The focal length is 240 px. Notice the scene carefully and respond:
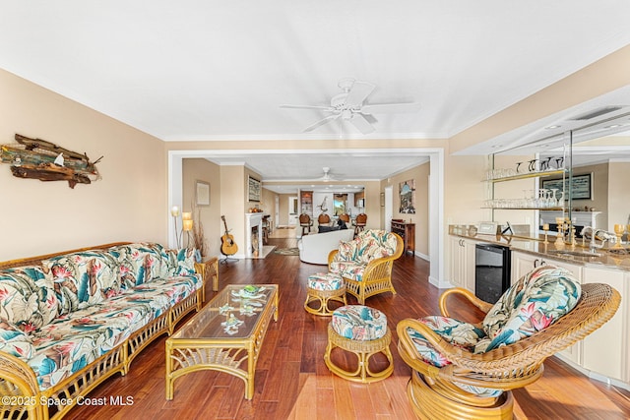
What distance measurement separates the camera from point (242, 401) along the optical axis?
5.52ft

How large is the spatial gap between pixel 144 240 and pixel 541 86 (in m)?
5.21

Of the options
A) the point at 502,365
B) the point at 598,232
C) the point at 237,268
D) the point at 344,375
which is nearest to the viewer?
the point at 502,365

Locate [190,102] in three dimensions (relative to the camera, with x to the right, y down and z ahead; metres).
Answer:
(-1.47, -1.27, 2.87)

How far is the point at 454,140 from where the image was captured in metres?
3.85

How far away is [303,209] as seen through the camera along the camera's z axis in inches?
510

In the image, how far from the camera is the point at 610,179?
8.43 feet

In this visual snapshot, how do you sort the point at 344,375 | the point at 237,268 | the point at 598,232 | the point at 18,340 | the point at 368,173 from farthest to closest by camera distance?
the point at 368,173
the point at 237,268
the point at 598,232
the point at 344,375
the point at 18,340

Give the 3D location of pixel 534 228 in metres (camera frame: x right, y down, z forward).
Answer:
(3.40, 0.29, 3.78)

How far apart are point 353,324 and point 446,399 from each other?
0.70 meters

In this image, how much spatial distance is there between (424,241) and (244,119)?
16.4ft

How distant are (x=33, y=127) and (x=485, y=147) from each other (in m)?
5.20

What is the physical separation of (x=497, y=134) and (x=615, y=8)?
159 centimetres

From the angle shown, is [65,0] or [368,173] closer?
[65,0]

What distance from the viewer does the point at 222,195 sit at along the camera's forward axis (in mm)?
6266

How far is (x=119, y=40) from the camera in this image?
180 cm

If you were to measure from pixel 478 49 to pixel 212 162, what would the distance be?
541 cm

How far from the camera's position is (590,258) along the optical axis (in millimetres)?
2076

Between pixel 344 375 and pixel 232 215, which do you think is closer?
pixel 344 375

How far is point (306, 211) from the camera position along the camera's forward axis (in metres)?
13.0

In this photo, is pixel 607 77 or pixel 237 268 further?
pixel 237 268

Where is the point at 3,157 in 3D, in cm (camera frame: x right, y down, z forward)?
(-256, -43, 200)

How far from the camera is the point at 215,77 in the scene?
90.4 inches
